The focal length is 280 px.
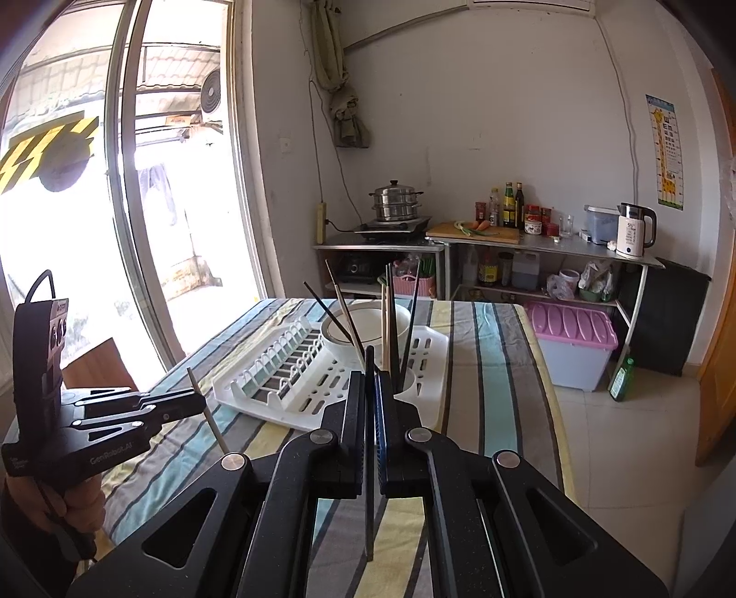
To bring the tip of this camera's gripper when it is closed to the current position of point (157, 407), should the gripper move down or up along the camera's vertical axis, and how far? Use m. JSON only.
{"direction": "down", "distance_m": 0.033}

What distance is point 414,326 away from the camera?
0.571 m

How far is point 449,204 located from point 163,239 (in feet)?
8.407

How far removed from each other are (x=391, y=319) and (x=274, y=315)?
0.443 meters

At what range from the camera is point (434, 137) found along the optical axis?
4.725 feet

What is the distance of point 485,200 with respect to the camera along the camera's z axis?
1.457 meters

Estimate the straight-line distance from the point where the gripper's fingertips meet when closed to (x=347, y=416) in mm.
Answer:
39

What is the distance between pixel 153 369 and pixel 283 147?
1.243 meters

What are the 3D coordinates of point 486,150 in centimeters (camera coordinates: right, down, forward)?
(69.0, -90.2, 133.0)

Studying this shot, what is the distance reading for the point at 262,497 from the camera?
6.5 centimetres

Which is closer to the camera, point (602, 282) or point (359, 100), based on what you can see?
point (602, 282)

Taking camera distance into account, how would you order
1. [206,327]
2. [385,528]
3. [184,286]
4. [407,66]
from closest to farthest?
[385,528] → [407,66] → [206,327] → [184,286]

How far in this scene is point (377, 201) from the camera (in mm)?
1459

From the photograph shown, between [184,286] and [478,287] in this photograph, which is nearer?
[478,287]

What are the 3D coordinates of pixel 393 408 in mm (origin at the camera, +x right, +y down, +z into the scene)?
(10, 35, 95)

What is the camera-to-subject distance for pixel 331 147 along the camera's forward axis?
153.9cm

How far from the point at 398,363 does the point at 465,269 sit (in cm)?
131.5

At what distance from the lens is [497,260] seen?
1.457 meters

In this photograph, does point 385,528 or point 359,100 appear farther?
point 359,100

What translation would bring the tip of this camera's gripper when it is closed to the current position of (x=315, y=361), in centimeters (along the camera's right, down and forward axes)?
(-9.2, 5.9, 37.0)

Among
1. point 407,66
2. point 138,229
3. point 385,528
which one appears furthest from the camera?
point 407,66

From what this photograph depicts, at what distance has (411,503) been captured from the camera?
0.253m

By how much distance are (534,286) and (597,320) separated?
425mm

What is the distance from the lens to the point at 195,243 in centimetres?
315.7

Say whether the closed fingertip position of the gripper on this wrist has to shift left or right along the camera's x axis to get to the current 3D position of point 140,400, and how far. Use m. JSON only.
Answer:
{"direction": "left", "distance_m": 0.175}

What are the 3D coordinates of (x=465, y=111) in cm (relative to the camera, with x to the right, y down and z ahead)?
(57.7, -114.6, 128.1)

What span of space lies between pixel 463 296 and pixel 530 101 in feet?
4.156
